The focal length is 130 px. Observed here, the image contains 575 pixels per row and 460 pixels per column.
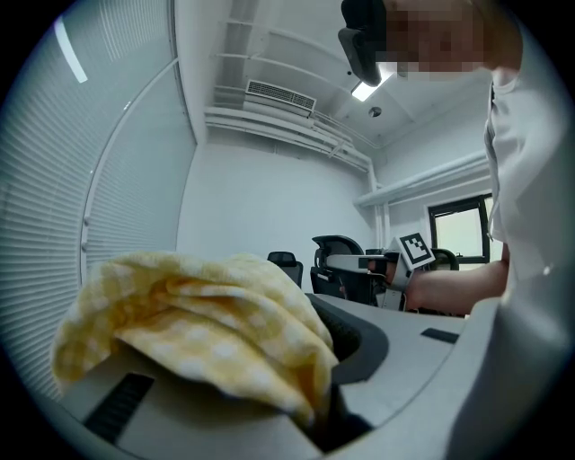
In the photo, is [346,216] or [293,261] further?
[346,216]

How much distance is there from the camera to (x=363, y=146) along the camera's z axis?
236.1 cm

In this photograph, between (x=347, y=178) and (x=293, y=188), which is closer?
(x=293, y=188)

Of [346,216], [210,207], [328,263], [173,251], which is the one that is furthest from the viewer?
[346,216]

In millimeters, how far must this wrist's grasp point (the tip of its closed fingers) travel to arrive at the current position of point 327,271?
529

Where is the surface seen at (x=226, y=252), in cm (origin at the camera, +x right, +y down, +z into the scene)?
(-78.3, 29.2, 160.4)

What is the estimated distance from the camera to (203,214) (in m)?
1.539

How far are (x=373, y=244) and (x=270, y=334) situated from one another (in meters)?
3.062

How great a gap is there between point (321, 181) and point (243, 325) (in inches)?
98.40

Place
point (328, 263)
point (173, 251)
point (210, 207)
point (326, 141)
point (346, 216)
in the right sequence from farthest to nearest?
point (346, 216) → point (326, 141) → point (210, 207) → point (173, 251) → point (328, 263)

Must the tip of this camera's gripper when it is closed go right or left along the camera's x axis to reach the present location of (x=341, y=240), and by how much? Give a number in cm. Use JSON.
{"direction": "right", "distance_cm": 20.9}

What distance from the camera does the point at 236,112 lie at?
1372 millimetres

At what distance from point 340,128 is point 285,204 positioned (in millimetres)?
1680

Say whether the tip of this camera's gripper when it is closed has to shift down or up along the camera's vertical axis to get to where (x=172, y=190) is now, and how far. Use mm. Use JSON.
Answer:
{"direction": "up", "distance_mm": 425}

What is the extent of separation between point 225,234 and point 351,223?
2.154 m

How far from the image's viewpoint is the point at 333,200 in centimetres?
234.4

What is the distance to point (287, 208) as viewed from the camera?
200.3 cm

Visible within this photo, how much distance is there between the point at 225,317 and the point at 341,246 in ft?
1.856

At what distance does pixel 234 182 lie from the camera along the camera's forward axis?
176.3cm

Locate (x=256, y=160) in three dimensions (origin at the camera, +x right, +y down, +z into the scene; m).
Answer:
(-0.508, -1.079, 1.945)

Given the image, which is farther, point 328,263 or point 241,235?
point 241,235

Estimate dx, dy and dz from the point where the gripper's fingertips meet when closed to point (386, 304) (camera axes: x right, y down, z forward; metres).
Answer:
(0.147, 0.065, 0.063)

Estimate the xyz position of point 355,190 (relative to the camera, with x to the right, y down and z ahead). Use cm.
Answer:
(136.7, -80.6, 259.7)

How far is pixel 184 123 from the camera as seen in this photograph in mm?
941

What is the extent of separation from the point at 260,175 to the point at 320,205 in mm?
1077

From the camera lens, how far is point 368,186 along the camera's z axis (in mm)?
2730

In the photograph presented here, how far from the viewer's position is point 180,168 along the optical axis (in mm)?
1110
